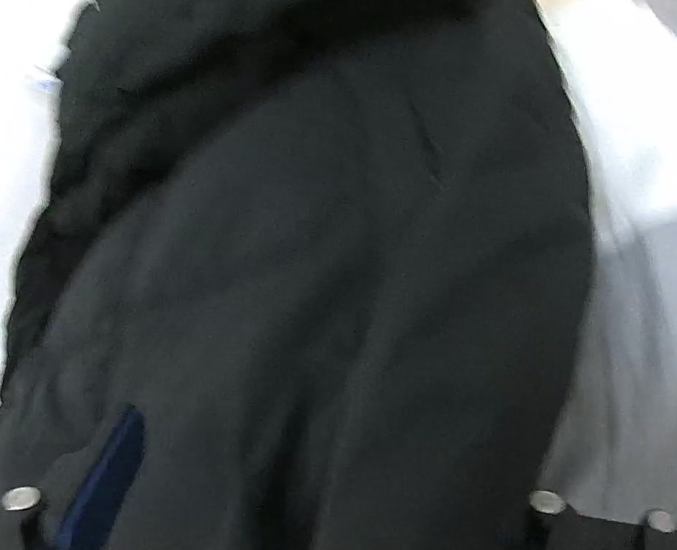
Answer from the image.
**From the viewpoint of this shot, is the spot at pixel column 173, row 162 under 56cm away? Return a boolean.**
True

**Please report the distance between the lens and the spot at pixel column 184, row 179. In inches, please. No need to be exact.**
Approximately 12in.

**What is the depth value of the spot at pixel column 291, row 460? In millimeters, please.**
Roughly 144mm from the viewpoint.

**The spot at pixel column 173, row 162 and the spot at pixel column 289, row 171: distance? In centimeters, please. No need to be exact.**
~14cm

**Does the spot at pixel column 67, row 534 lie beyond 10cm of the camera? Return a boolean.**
False

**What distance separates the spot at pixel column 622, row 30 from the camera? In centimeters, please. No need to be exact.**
About 18cm.

